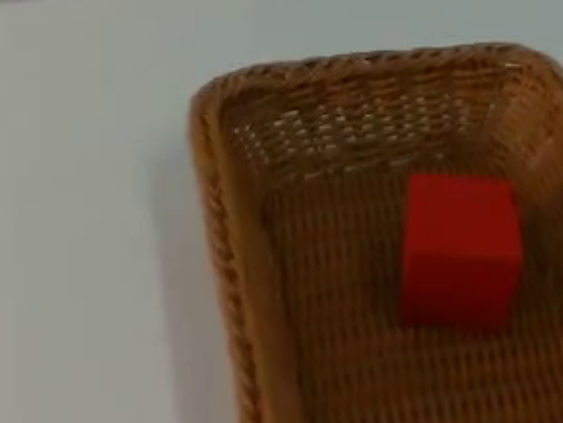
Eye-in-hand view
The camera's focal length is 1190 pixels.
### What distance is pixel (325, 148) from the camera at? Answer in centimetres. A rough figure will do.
approximately 61 cm

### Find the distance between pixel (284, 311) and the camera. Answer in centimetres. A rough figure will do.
approximately 55 cm

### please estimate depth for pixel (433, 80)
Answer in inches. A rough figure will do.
approximately 24 in

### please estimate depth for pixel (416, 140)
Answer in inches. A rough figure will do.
approximately 24 in

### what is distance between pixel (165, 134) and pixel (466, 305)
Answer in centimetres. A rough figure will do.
approximately 21 cm

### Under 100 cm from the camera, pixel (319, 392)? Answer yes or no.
yes

